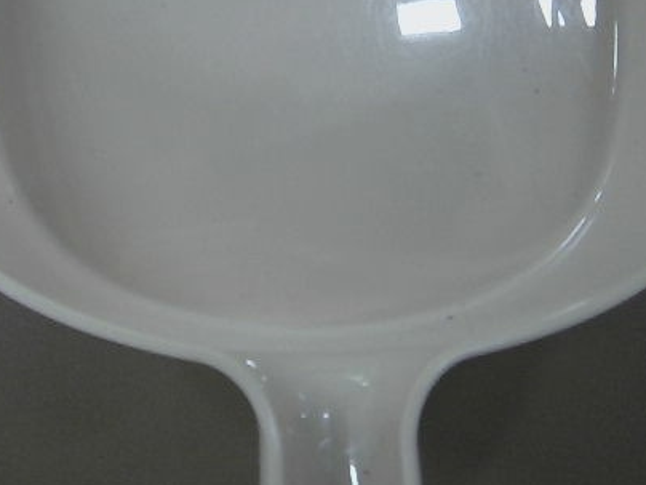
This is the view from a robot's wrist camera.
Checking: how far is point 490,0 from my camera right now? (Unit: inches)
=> 10.3 in.
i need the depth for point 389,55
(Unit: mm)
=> Point 389,55 sits about 254 mm away.
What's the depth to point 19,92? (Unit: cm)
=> Point 19,92 sits about 23.9 cm away.
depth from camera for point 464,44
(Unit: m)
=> Depth: 0.257 m.
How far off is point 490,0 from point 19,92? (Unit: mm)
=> Approximately 164 mm.
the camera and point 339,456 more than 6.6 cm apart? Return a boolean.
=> true
